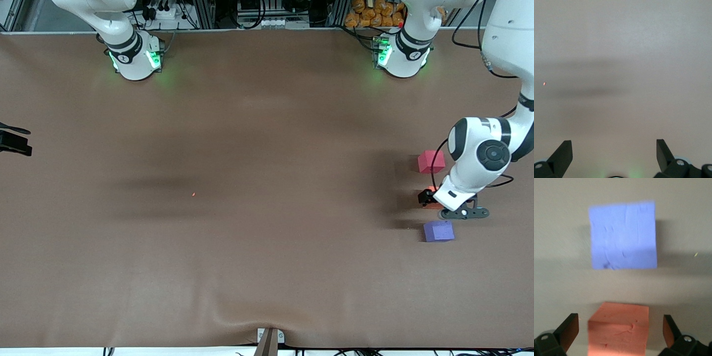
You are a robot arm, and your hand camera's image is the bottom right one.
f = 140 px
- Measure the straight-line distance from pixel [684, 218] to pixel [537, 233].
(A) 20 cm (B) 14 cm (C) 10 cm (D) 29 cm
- A
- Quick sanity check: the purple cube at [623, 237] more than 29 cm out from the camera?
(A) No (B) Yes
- A
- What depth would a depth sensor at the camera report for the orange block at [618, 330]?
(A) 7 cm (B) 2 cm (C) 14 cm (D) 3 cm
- C
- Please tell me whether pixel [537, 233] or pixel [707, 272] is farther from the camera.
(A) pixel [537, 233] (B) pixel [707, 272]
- A
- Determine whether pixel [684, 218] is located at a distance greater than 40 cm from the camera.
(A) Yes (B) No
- B
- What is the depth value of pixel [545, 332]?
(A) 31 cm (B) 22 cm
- B
